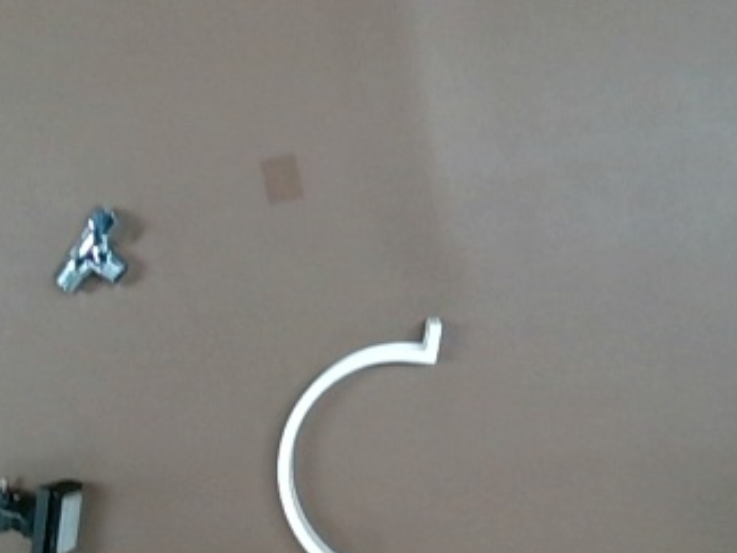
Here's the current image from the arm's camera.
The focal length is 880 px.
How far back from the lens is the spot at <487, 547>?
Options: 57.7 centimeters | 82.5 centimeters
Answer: 57.7 centimeters
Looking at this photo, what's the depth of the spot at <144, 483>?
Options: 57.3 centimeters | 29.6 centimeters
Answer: 57.3 centimeters
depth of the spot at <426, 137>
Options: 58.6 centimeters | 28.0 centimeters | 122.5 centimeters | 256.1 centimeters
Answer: 58.6 centimeters
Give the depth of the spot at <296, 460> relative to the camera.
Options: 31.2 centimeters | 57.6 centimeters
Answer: 57.6 centimeters
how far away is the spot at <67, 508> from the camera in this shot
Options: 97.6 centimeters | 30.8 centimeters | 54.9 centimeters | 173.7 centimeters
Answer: 54.9 centimeters
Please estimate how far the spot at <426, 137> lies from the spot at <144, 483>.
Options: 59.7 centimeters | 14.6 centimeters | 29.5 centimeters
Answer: 29.5 centimeters
